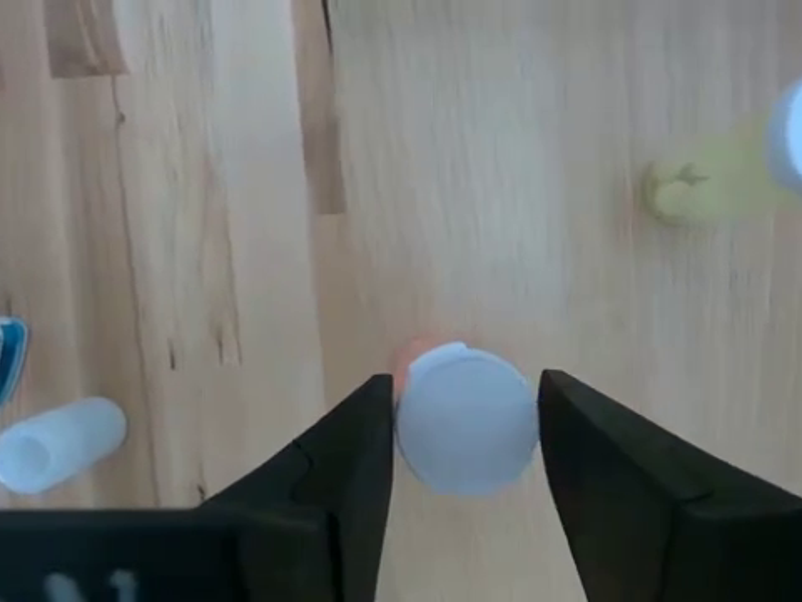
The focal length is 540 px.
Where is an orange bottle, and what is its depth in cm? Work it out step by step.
Location: (461, 417)
Edges: (466, 343), (466, 494)
Size in the image = 494 - 343 = 151 px
Actual size ≈ 2.8 cm
Distance = focal length × actual size / size in the image = 540 × 2.8 / 151 = 10.0 cm
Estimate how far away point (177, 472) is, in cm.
29.9
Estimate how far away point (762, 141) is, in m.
0.112
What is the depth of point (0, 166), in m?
0.290
